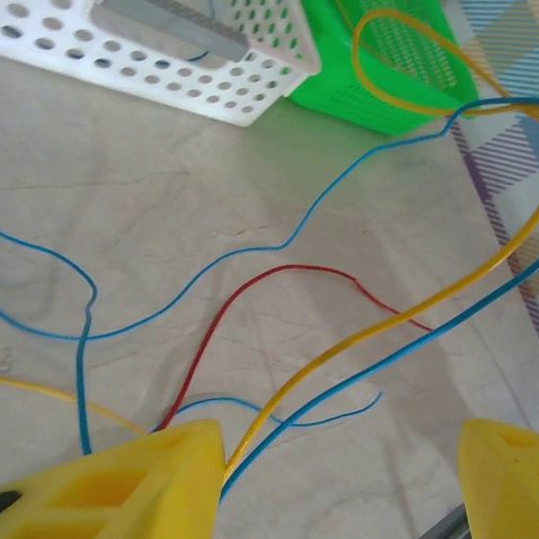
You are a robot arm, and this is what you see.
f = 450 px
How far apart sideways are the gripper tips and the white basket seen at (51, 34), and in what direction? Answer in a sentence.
Taken left-right from the claw, the white basket is located 6.0 in to the left.
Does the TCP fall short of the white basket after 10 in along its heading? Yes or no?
No
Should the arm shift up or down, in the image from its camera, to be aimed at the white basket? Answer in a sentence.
Aiming the end effector at the white basket requires, in the camera image, a move up.
